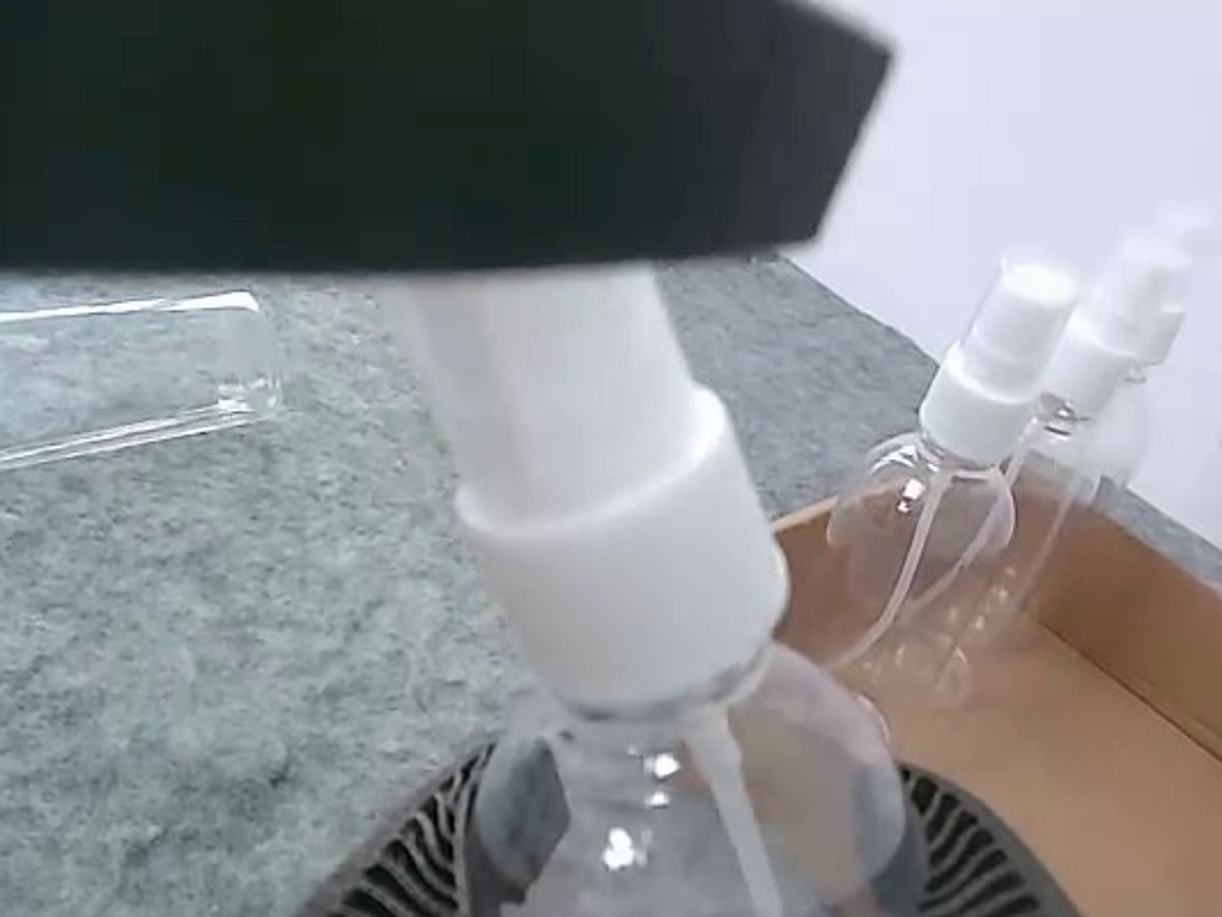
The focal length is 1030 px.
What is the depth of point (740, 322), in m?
0.545
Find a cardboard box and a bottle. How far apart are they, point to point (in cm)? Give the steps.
Cardboard box: pixel (1186, 768), depth ≈ 35.8 cm
Bottle: pixel (922, 522), depth ≈ 25.7 cm
Difference across the image ≈ 13.6 cm
Depth difference = 35.8 − 25.7 = 10.1 cm
Distance = √(difference across the image² + depth difference²) = √(13.6² + 10.1²) = 16.9 cm
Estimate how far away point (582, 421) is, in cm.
7.2
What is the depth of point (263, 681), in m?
0.270
